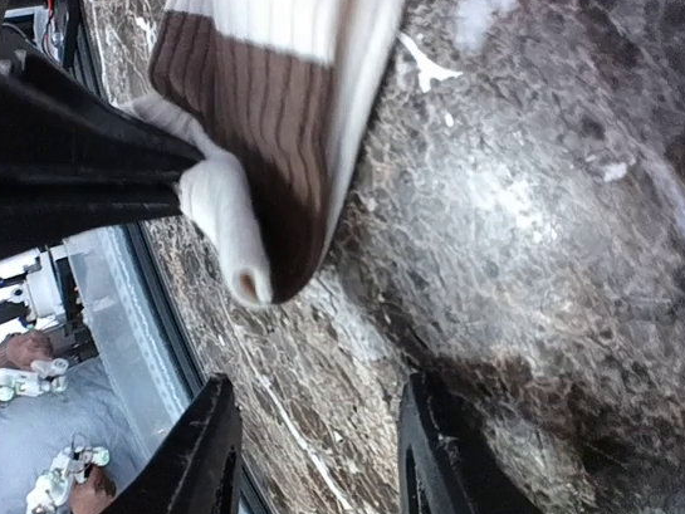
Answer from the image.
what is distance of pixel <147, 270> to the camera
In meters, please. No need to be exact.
0.24 m
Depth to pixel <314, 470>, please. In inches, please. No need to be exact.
6 in
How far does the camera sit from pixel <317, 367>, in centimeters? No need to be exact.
12 cm
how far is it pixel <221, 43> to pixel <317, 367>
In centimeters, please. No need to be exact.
9 cm
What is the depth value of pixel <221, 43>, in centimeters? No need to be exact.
9 cm
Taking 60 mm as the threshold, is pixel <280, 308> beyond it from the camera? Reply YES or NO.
YES
